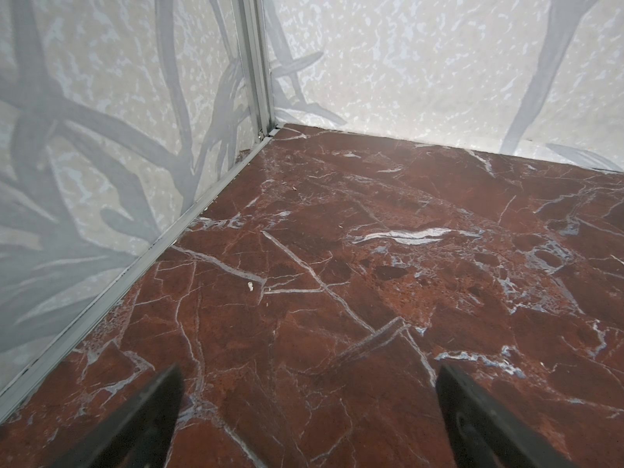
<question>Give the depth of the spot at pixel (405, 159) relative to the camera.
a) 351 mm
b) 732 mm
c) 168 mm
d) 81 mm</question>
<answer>a</answer>
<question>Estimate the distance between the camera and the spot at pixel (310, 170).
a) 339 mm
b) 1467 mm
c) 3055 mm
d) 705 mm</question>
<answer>a</answer>
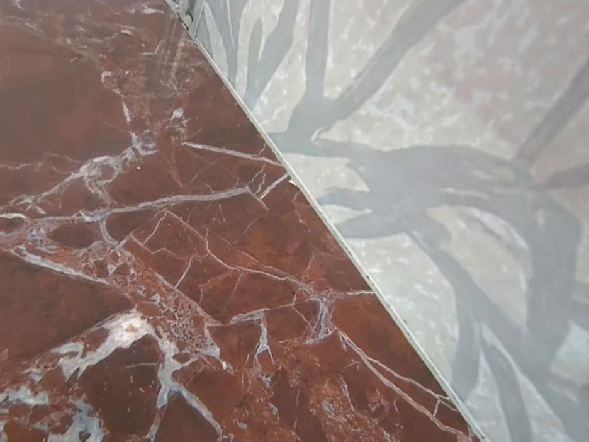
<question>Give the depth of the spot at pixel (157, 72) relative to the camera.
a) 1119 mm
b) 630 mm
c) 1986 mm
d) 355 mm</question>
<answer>d</answer>
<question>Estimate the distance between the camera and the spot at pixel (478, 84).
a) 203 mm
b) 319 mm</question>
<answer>b</answer>
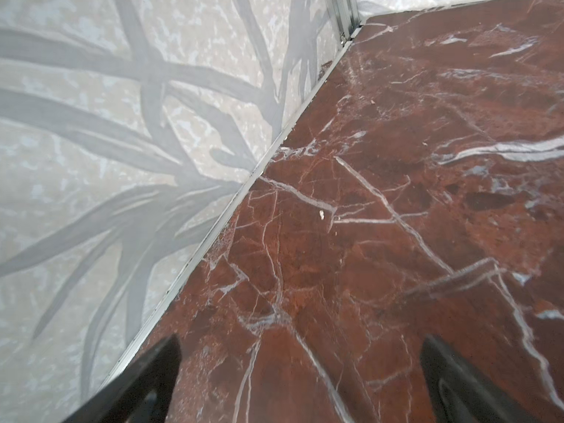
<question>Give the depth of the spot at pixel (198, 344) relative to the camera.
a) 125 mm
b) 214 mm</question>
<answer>b</answer>
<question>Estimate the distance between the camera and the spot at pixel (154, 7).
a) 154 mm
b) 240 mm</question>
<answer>b</answer>
